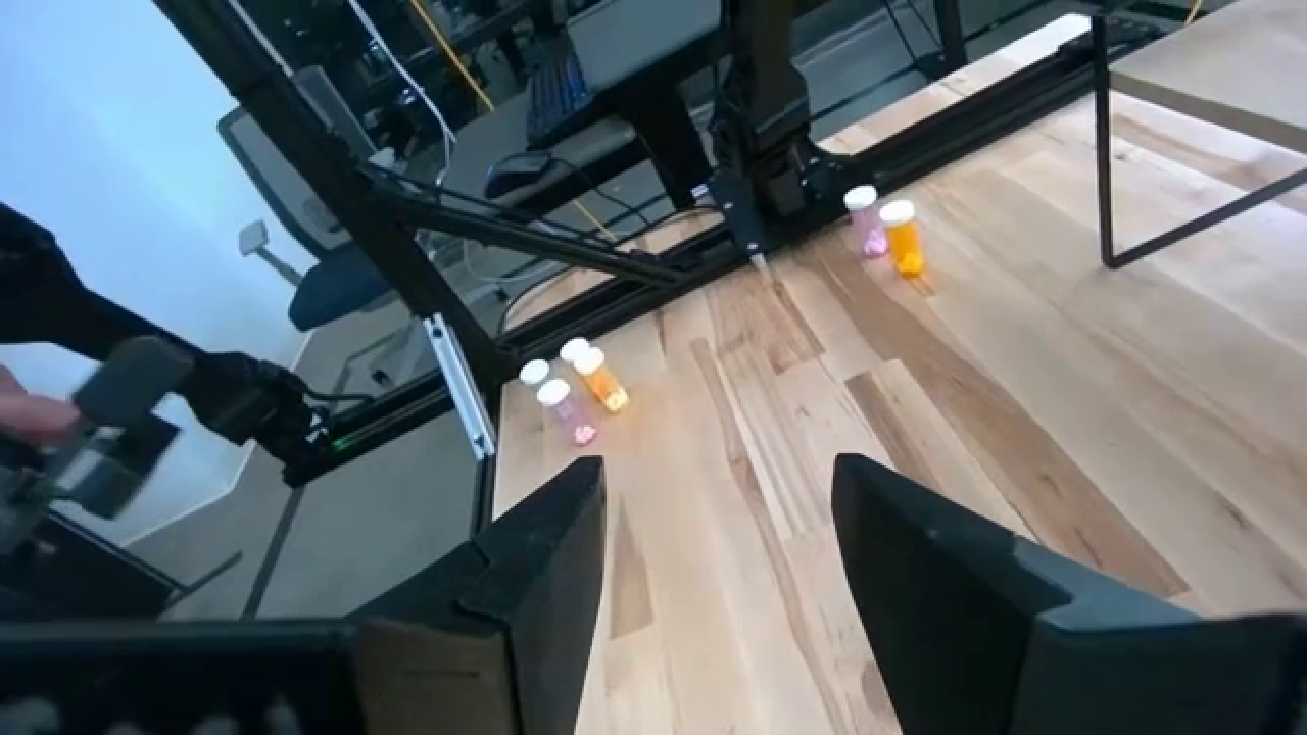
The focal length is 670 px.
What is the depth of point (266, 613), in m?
2.09
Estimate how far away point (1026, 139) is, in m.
0.63
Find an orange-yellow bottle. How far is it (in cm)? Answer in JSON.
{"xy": [895, 213], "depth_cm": 53.1}
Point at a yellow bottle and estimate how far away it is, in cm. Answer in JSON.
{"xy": [597, 376], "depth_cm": 58.1}
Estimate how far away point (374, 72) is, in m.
3.20
